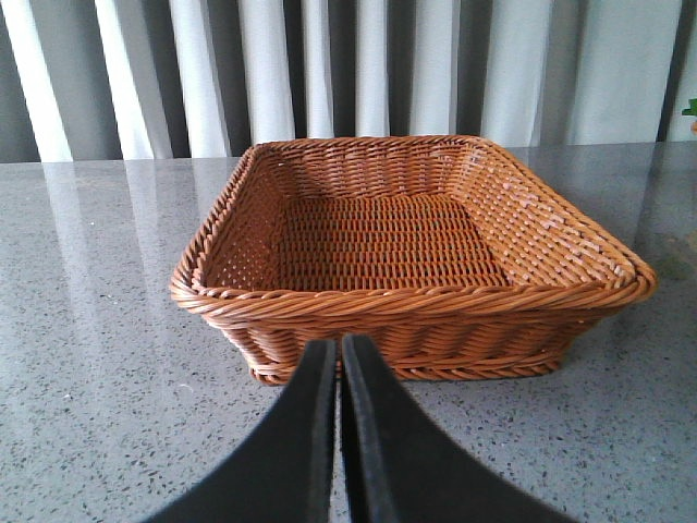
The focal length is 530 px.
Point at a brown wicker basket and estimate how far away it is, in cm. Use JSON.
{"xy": [425, 244], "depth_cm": 44.5}
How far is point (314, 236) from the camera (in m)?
0.462
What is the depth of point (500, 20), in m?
0.713
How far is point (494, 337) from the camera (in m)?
0.273
